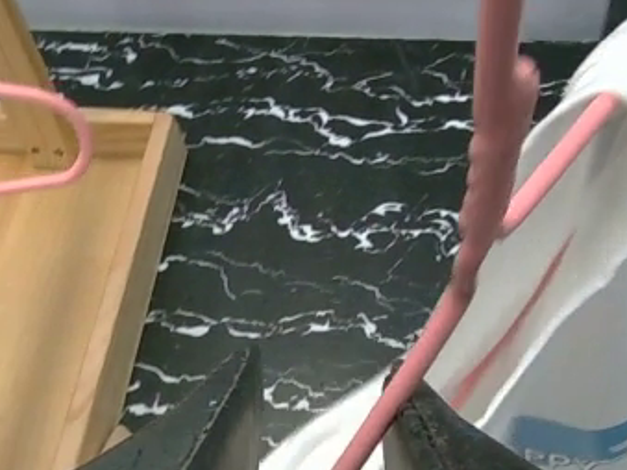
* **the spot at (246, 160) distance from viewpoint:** 0.675 m.
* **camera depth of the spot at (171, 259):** 0.620 m.
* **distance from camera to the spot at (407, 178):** 0.650 m.
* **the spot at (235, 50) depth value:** 0.758 m.
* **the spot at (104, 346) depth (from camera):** 0.519 m.
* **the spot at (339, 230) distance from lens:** 0.623 m.
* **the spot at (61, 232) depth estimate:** 0.637 m.
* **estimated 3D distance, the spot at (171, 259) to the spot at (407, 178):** 0.219 m.
